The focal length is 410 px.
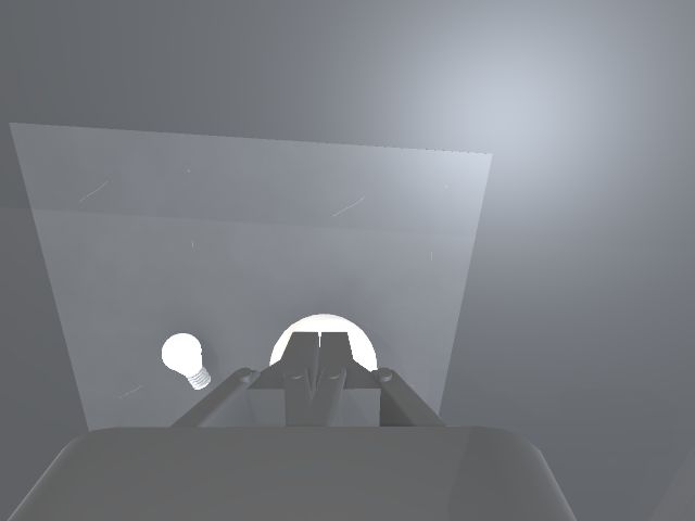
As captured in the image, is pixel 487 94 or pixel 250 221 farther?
pixel 250 221

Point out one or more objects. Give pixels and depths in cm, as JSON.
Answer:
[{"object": "bulb", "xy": [186, 358], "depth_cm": 28.1}]

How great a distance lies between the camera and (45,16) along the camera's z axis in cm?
21.8

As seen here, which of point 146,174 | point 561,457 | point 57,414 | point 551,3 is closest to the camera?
point 551,3

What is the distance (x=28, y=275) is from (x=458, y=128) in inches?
11.67

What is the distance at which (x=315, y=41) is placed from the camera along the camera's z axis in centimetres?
22.5

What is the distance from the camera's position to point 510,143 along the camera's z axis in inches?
9.81

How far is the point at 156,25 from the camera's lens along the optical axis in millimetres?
220

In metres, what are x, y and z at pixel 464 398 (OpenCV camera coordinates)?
(0.093, 0.111, 0.331)

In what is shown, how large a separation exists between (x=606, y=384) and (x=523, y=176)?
192 millimetres

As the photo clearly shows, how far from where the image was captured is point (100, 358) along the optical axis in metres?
0.308

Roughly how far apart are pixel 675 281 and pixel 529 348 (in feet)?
0.358

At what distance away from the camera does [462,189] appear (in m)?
0.260

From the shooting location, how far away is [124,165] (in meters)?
0.250

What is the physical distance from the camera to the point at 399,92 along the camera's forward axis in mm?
236

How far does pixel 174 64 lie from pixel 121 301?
0.531ft

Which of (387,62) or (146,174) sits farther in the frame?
(146,174)

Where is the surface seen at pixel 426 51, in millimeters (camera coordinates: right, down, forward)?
(43, -115, 228)
